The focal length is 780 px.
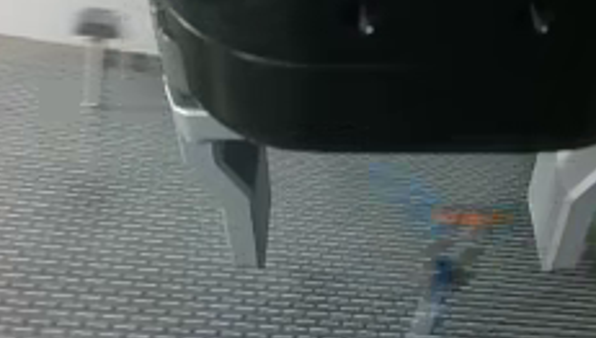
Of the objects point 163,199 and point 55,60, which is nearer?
point 163,199

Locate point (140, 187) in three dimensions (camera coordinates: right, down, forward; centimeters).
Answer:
(-15.0, 1.8, 76.0)

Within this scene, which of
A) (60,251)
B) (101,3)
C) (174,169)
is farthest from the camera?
(101,3)

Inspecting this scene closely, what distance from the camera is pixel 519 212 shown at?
840 millimetres

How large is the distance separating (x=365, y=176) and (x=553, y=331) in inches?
10.57

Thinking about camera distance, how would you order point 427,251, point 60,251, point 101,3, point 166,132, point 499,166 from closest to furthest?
point 60,251 < point 427,251 < point 166,132 < point 499,166 < point 101,3

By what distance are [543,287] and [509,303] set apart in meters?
0.051

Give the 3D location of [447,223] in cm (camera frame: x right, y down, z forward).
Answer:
(15.4, 5.6, 79.8)

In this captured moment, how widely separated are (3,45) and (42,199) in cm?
33.4

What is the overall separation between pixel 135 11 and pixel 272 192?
0.767m

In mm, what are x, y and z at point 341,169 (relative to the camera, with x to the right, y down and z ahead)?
(48, 0, 856)

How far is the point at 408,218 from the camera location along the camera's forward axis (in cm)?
79.2

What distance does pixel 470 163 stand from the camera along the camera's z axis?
91.9 cm

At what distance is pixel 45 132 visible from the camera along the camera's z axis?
81.5cm

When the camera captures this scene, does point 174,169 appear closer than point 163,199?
No

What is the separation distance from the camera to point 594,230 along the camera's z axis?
83.8 cm

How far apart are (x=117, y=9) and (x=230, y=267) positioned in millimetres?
885

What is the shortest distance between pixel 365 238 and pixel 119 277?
0.235m

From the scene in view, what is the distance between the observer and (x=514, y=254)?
2.522ft

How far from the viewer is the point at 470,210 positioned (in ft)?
2.707

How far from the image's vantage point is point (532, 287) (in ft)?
2.378

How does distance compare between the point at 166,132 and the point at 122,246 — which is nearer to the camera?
the point at 122,246

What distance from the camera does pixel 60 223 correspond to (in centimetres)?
69.2
